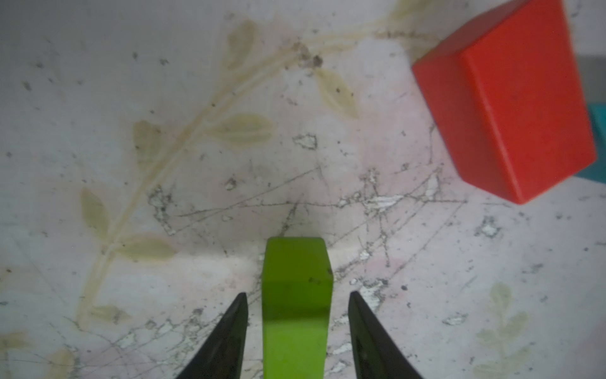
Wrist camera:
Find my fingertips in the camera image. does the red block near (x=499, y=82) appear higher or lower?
The red block near (x=499, y=82) is higher in the camera image.
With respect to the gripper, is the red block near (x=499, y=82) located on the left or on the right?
The answer is right.
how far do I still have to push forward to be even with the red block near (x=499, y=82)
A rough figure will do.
Estimated 0.01m.
